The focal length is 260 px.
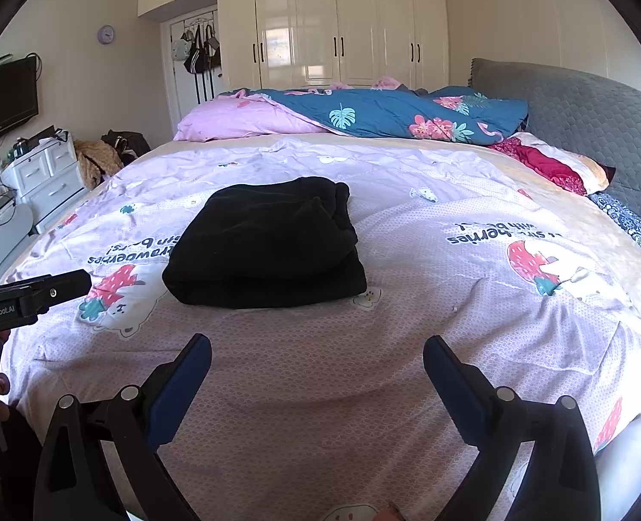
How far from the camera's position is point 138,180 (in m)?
0.619

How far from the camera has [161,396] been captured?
6.0 centimetres

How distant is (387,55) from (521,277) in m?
2.747

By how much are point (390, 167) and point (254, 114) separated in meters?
0.843

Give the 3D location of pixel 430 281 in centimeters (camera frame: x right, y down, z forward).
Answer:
(11.5, 2.1, 25.9)

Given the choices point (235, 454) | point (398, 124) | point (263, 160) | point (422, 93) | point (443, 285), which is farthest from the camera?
point (422, 93)

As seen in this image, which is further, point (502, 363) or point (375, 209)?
point (375, 209)

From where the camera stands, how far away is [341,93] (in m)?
0.974

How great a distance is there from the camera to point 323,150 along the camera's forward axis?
667mm

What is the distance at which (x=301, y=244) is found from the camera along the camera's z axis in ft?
0.760

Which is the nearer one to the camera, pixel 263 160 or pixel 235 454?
pixel 235 454

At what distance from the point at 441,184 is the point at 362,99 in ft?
2.185

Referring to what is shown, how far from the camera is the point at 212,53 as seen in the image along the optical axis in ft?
7.423

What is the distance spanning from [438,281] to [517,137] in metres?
1.168

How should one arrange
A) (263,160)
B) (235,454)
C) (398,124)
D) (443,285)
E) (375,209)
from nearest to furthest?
(235,454) < (443,285) < (375,209) < (263,160) < (398,124)

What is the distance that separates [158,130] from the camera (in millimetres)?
2493

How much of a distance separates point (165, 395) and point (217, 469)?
0.103m

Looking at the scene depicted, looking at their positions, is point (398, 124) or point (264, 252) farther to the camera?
point (398, 124)

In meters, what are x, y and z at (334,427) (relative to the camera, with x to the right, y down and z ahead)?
(0.009, 0.105, 0.141)

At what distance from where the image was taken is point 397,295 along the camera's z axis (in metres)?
0.237

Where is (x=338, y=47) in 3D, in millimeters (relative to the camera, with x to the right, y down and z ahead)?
(185, -2099, 1953)

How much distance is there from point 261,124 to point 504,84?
1.578 meters

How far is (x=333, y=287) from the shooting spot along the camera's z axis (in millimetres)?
239
